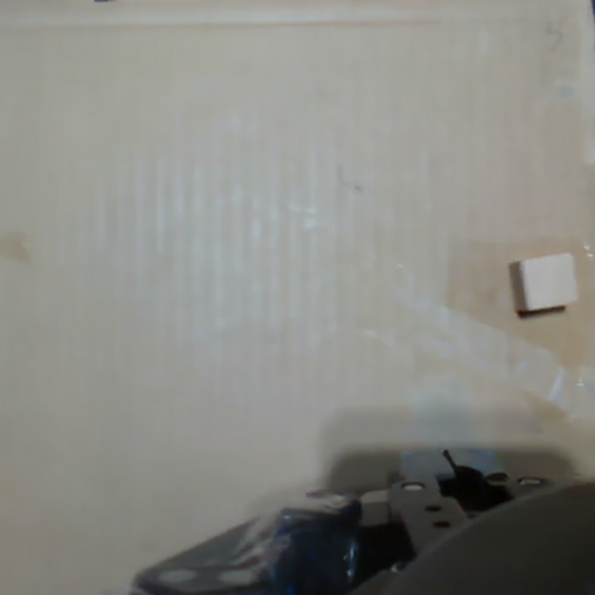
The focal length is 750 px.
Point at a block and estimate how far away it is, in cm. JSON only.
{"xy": [542, 275], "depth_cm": 28.4}
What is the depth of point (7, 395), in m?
0.30
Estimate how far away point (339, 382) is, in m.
0.30
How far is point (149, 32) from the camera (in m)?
0.31
